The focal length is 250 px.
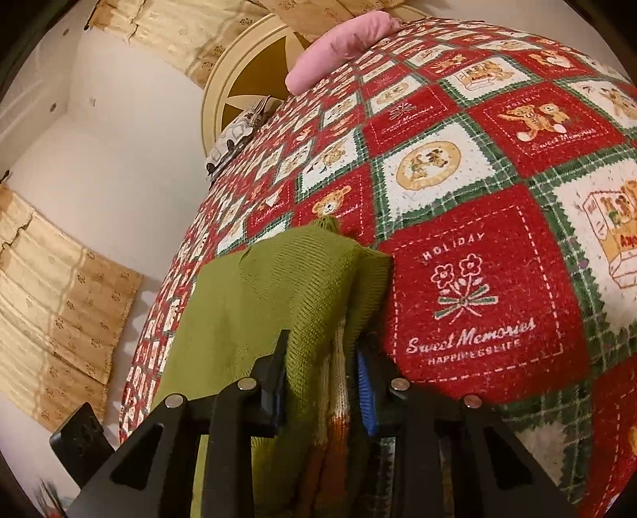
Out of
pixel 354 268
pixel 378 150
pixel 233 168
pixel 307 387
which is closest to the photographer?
pixel 307 387

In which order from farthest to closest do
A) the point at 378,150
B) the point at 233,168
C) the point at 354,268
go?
the point at 233,168 > the point at 378,150 > the point at 354,268

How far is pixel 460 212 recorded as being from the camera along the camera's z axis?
10.4 cm

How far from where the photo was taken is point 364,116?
248mm

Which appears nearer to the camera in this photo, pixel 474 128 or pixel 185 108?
pixel 474 128

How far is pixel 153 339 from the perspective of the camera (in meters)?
0.523

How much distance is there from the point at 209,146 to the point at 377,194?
6.164 ft

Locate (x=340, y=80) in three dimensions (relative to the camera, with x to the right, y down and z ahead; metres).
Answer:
(0.051, -0.509, 0.495)

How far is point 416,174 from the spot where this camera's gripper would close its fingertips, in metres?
0.116

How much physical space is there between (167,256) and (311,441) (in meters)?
2.138

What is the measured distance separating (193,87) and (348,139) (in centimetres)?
168.9

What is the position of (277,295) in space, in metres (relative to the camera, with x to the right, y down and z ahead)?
(-0.022, 0.011, 0.121)

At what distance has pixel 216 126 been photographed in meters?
1.394

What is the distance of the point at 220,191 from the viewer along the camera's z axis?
787 millimetres

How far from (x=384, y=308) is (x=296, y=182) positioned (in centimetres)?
19.8

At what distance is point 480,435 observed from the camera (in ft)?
0.148

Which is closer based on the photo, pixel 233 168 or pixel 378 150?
pixel 378 150

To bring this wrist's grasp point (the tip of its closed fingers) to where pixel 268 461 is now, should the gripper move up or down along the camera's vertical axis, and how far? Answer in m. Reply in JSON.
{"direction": "down", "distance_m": 0.035}

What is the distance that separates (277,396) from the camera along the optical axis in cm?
7.1

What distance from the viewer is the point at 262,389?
0.072 m

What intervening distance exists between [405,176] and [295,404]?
5.66 inches

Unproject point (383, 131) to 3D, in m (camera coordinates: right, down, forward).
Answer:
(0.057, -0.130, 0.191)

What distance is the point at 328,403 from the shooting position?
0.084m

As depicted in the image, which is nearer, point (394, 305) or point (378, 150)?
point (394, 305)

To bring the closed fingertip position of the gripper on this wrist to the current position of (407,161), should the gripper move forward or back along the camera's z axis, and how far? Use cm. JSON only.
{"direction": "forward", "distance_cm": 2.1}

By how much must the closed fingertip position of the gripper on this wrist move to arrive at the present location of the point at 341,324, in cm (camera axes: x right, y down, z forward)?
(0.7, -1.5, -3.0)

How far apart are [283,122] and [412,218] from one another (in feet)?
2.411
